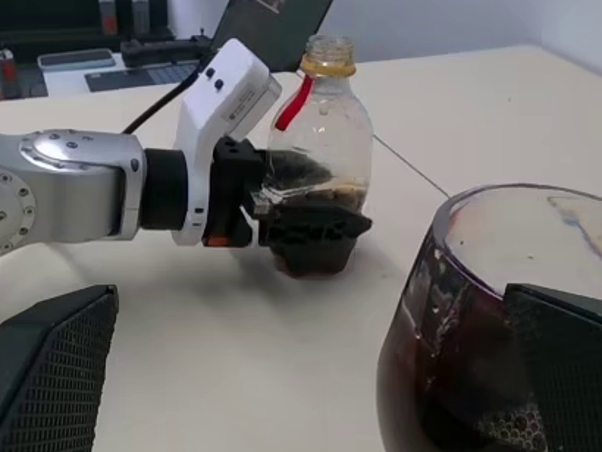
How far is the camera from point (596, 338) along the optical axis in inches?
3.15

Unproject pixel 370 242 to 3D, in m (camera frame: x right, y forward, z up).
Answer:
(0.052, 0.432, -0.013)

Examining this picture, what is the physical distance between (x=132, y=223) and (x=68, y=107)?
1.086ft

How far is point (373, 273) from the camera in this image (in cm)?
40.3

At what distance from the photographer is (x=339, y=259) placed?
0.390 m

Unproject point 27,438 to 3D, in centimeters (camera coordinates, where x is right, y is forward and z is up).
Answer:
(-3.1, 6.3, -2.4)

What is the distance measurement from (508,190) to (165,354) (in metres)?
0.220

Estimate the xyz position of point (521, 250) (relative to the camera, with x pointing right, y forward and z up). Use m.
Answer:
(0.063, 0.171, -0.007)

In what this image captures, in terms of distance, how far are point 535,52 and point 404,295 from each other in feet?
2.643

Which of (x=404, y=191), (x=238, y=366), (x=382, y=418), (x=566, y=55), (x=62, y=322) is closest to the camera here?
(x=62, y=322)

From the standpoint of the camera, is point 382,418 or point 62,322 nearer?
point 62,322

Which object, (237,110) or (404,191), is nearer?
(237,110)

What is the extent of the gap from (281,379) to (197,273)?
0.339 ft

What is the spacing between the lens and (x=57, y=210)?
0.304 metres

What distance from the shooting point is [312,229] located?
1.196 ft

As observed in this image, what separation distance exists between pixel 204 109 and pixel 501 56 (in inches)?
25.95

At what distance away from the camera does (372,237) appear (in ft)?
1.442

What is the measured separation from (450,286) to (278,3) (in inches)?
43.22

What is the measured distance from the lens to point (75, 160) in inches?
11.85

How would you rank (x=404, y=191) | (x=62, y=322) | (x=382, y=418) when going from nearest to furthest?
(x=62, y=322) < (x=382, y=418) < (x=404, y=191)

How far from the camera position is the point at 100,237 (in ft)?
1.086

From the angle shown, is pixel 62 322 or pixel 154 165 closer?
pixel 62 322

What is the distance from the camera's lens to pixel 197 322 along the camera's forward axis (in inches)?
13.56
